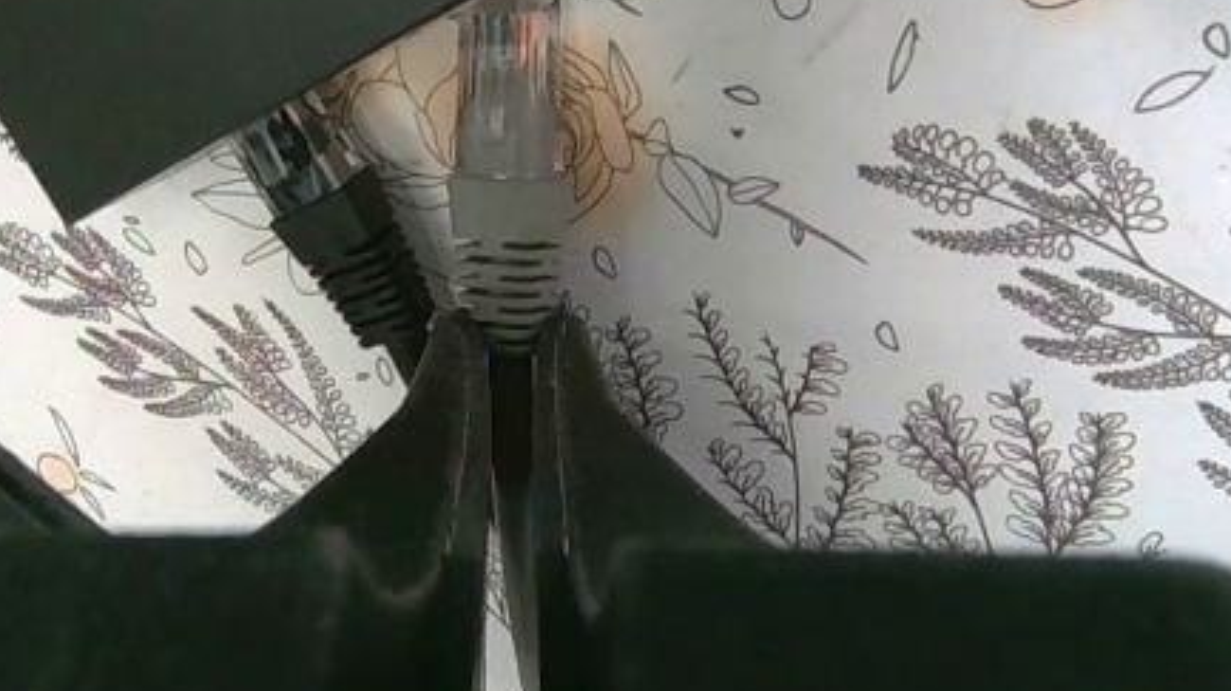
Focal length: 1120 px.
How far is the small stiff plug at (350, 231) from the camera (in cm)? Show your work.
Actual span: about 1.5 cm
Edges: (306, 267), (388, 202)
Span in pixels = sqrt((388 - 306)^2 + (267 - 202)^2) = 105 px
Distance = focal length * actual span / span in pixels = 1120 * 1.5 / 105 = 16.0 cm
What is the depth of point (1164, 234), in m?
0.13
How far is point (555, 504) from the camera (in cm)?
8.6
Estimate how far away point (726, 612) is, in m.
0.03
